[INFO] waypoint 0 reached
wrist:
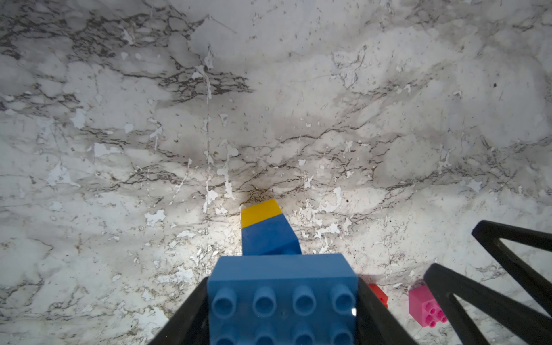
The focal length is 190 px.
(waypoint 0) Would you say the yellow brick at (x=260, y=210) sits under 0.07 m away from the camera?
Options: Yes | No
No
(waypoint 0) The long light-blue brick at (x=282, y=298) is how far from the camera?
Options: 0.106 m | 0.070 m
0.070 m
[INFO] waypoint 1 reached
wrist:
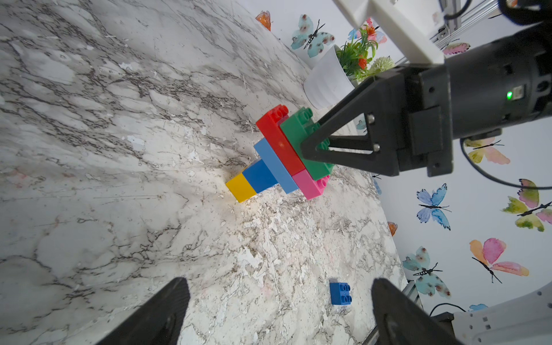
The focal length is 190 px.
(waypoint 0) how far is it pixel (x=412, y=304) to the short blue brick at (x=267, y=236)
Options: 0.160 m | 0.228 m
0.228 m
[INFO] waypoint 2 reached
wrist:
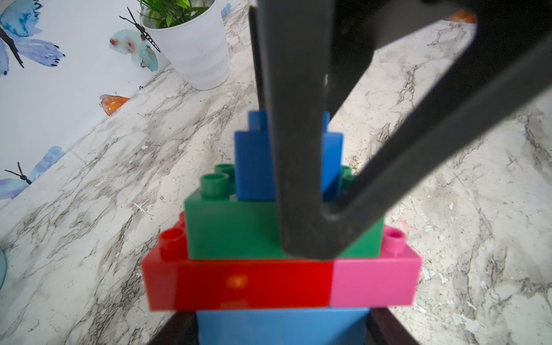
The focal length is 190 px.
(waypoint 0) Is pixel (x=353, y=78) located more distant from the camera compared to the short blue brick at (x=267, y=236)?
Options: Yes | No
Yes
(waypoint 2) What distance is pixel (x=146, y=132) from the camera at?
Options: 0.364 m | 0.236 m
0.364 m
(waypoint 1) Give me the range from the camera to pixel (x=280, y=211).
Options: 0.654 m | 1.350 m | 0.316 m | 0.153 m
0.316 m
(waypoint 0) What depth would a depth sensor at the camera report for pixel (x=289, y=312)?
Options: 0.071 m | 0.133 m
0.071 m
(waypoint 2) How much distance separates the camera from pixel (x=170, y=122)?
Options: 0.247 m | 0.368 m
0.368 m
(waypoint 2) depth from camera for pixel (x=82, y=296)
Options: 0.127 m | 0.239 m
0.239 m
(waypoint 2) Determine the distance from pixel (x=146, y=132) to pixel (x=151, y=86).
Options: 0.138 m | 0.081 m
0.138 m
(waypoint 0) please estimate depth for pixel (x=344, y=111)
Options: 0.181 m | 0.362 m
0.181 m
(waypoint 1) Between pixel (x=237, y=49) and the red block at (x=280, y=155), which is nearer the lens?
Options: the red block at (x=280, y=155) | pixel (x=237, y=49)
the red block at (x=280, y=155)
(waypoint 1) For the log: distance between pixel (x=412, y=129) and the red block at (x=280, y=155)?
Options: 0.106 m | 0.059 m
0.106 m
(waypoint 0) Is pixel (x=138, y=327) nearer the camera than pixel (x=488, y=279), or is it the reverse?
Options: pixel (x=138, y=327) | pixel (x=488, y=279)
pixel (x=138, y=327)
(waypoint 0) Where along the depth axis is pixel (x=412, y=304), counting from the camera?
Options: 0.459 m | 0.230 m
0.230 m
